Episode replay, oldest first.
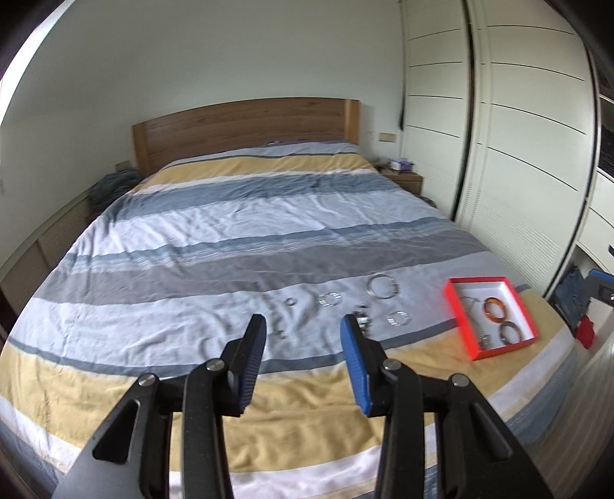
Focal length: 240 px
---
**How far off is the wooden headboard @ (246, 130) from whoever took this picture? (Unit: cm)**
156.0cm

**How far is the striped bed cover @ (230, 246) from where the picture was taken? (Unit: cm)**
66.4cm

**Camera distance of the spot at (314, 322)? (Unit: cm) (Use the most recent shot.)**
44.0cm

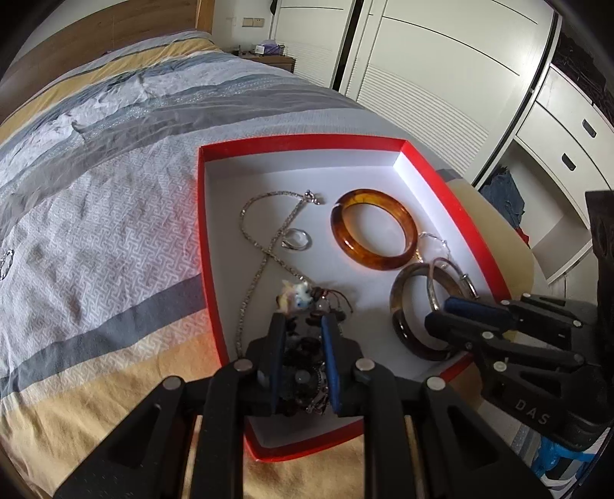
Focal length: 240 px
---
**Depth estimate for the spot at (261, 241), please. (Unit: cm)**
16.2cm

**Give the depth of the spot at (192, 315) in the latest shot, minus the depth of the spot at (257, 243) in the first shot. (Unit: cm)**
-55.3cm

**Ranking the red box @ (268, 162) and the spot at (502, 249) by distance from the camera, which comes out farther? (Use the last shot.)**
the spot at (502, 249)

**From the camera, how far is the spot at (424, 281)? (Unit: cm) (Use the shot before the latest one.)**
51.6cm

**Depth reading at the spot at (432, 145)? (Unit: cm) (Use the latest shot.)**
82.8cm

